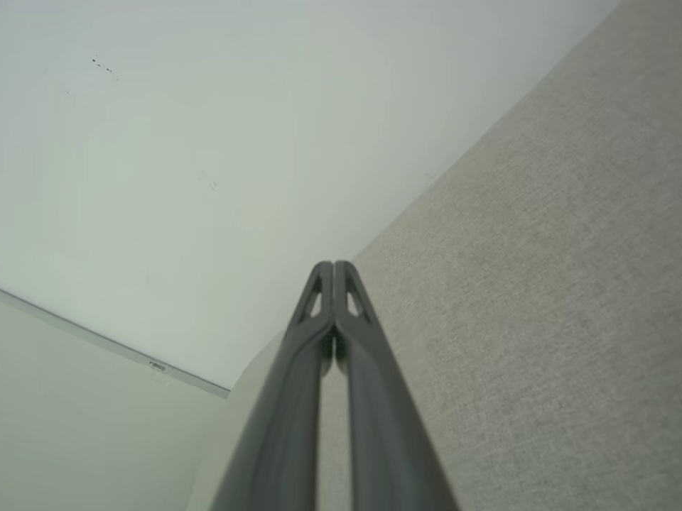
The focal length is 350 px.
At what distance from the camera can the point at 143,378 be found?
109.6cm

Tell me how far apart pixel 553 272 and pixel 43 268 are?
1056 mm

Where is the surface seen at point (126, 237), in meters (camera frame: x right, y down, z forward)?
(-0.490, -0.042, 0.773)

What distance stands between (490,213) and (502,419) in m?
0.170

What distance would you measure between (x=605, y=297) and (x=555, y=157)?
0.136m

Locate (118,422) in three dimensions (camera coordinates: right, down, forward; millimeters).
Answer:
(-643, 485, 974)

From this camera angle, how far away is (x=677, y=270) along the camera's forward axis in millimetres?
166

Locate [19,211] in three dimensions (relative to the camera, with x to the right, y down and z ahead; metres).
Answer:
(-0.709, -0.098, 0.723)

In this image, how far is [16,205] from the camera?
28.15 inches

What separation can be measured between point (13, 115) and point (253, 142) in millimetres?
456

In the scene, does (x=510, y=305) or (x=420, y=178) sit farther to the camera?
(x=420, y=178)

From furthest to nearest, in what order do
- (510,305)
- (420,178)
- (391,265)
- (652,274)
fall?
(420,178) > (391,265) > (510,305) > (652,274)

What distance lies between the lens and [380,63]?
1.709 ft

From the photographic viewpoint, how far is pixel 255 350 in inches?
39.15

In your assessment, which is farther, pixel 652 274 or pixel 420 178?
pixel 420 178

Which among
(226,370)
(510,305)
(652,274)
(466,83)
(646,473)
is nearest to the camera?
(646,473)

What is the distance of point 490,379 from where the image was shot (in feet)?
0.723

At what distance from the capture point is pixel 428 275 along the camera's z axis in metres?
0.334

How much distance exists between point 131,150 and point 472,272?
2.137 ft

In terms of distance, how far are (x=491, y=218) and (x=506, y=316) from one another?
9.8 centimetres

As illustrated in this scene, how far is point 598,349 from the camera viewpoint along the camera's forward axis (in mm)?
178

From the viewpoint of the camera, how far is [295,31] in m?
0.506

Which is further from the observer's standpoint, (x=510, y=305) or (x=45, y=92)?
(x=45, y=92)
